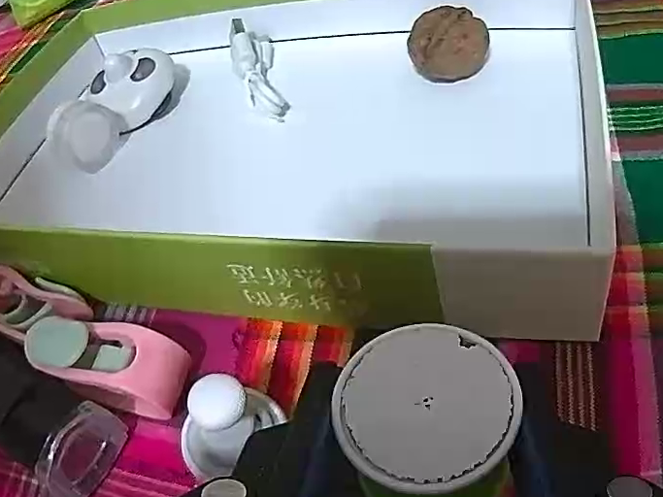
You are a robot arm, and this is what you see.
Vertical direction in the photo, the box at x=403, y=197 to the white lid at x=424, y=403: down.
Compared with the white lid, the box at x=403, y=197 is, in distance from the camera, farther.
